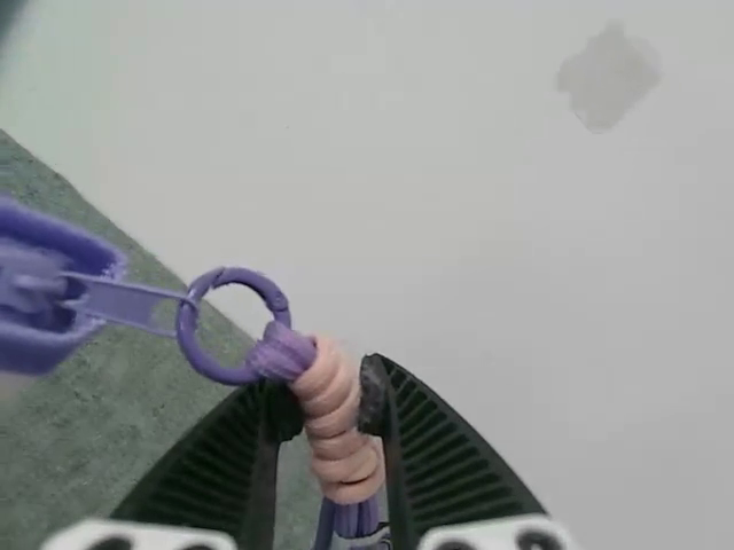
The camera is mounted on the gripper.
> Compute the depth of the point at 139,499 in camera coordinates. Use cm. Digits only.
7.8
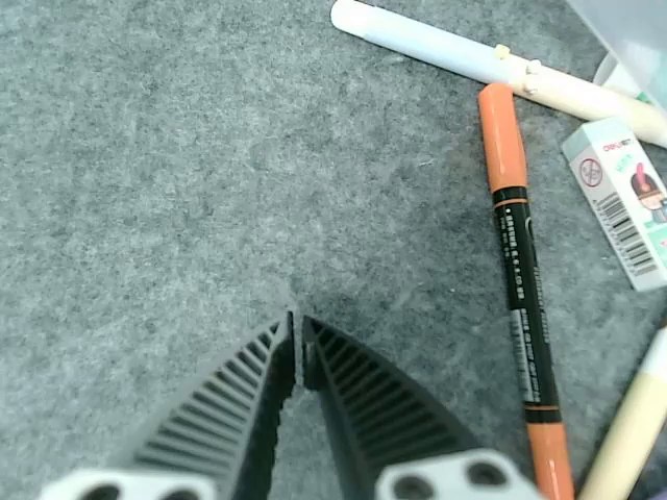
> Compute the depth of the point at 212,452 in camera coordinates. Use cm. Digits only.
8.1
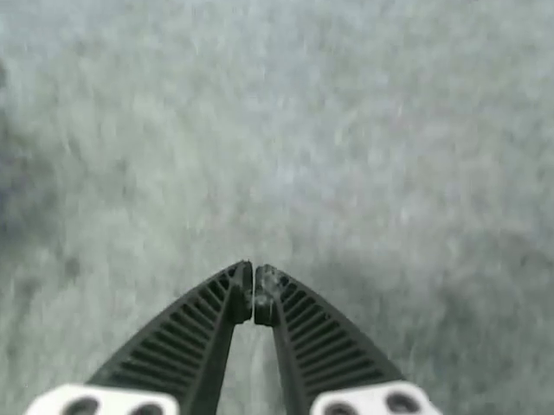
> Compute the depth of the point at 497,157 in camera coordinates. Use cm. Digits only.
20.1
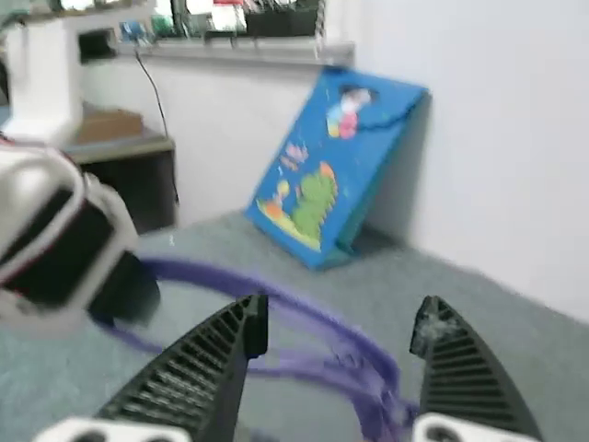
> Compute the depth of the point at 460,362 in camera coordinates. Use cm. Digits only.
9.2
